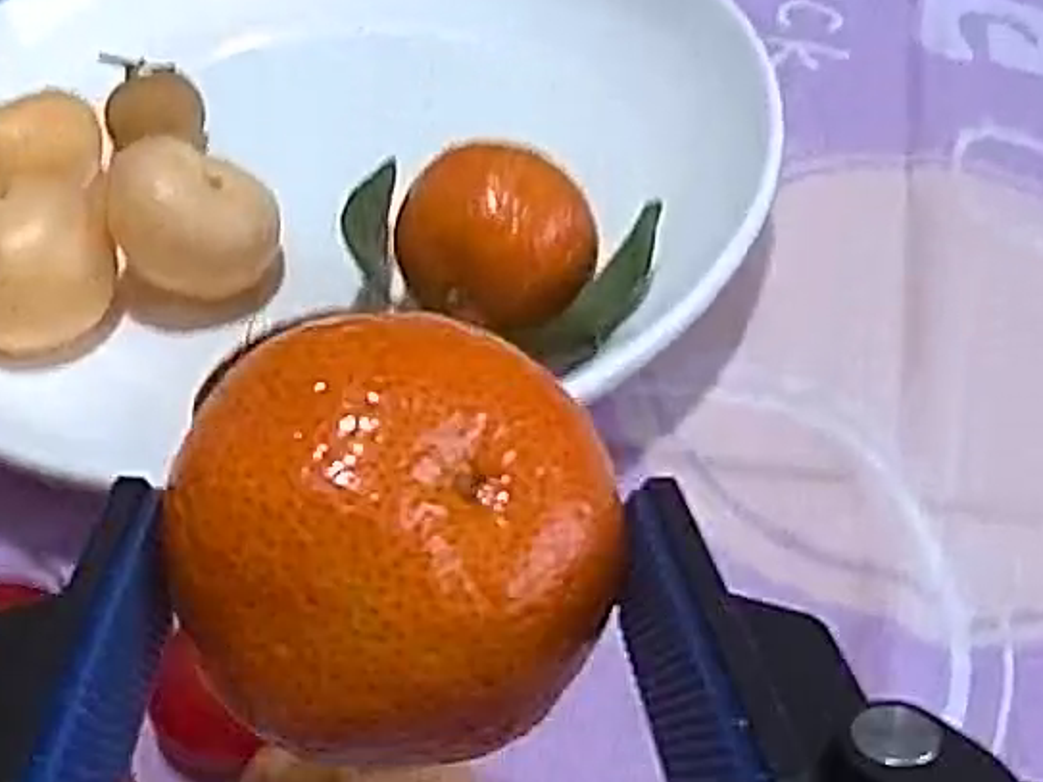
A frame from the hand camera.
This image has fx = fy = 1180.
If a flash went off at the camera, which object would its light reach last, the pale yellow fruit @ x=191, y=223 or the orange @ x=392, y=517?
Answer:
The pale yellow fruit.
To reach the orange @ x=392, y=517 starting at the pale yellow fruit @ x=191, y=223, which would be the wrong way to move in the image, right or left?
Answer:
Left.
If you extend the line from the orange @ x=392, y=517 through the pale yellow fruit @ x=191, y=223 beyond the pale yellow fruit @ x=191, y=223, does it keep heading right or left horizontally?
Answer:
Left.
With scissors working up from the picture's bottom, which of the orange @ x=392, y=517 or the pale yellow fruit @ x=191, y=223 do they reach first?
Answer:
The orange.
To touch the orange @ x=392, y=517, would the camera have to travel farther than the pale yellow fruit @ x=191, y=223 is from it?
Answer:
No.
